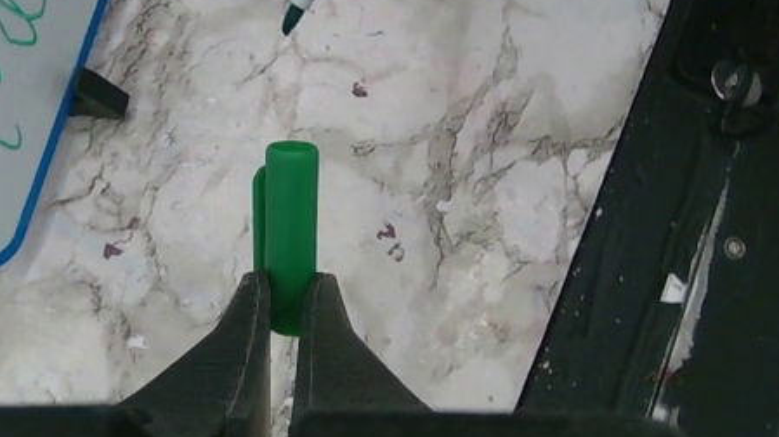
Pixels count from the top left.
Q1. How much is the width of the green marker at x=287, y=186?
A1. 1.4 centimeters.

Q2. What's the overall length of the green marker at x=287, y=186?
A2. 3.9 centimeters.

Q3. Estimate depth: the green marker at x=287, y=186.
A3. 13.9 centimeters.

